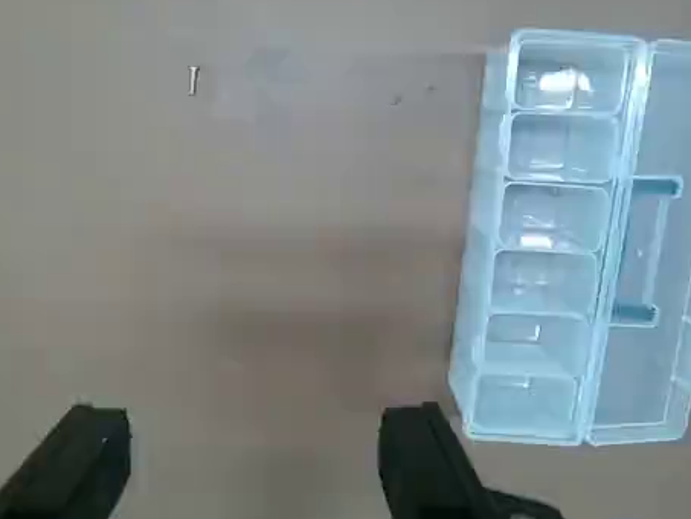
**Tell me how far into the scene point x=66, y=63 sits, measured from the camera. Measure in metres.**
0.544

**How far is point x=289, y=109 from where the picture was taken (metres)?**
0.568

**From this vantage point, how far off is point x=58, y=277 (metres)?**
0.586

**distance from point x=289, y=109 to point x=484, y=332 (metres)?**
0.283

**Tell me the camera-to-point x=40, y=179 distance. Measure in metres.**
0.565

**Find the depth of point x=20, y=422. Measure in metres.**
0.617

